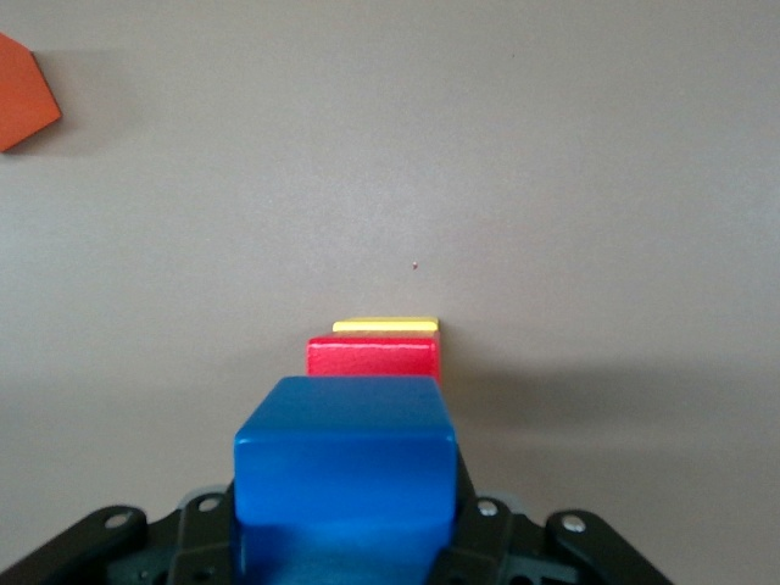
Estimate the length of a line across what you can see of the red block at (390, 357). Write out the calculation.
True span ≈ 4.8 cm
Endpoints: (307, 357), (439, 357)
Apparent span = 439 − 307 = 132 px
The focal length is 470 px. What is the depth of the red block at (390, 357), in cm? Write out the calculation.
Depth = focal length × true span / apparent span = 470 × 4.8 / 132 = 17.1 cm
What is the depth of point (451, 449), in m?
0.113
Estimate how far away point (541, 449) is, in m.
0.262
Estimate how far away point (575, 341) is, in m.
0.260
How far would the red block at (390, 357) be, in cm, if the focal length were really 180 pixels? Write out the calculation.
Depth = focal length × true span / apparent span = 180 × 4.8 / 132 = 6.5 cm
